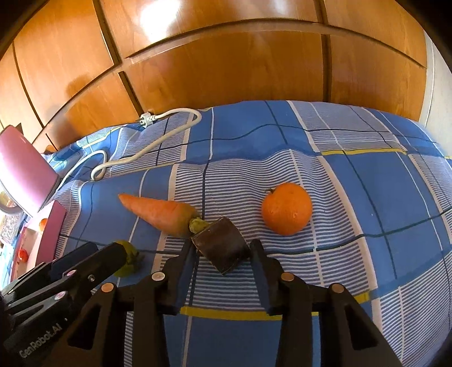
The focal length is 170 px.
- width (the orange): 1.5 inches
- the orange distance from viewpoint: 4.4 inches
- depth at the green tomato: 4.8 inches
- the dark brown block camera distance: 4.1 inches
